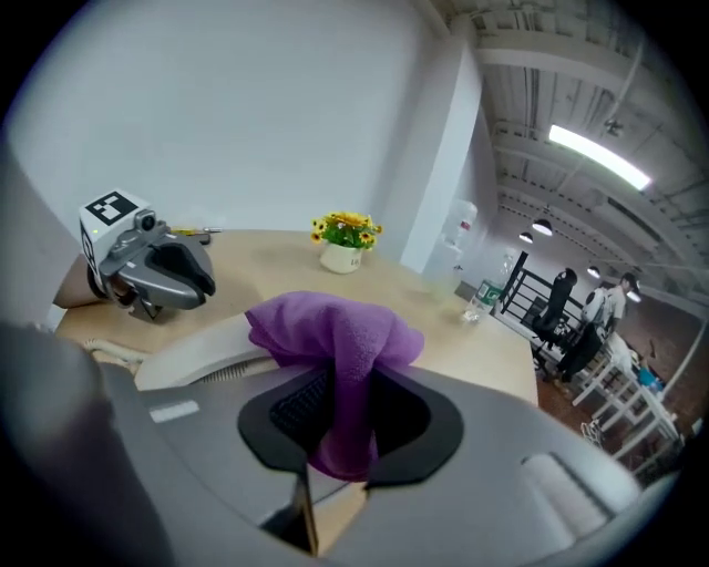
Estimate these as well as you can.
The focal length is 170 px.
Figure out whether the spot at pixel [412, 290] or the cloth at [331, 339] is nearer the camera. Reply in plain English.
The cloth at [331, 339] and the spot at pixel [412, 290] differ in depth, and the closer of them is the cloth at [331, 339].
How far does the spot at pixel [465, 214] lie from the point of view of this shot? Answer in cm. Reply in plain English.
Along the camera's viewing axis, the spot at pixel [465, 214] is 138.3 cm out.
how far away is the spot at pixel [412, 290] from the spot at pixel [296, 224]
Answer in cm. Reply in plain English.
Straight-line distance, the spot at pixel [296, 224] to the spot at pixel [412, 290]: 61.9 cm.
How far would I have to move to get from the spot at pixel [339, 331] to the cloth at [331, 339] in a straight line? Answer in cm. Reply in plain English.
The cloth at [331, 339] lies at a distance from the spot at pixel [339, 331] of about 0.9 cm.
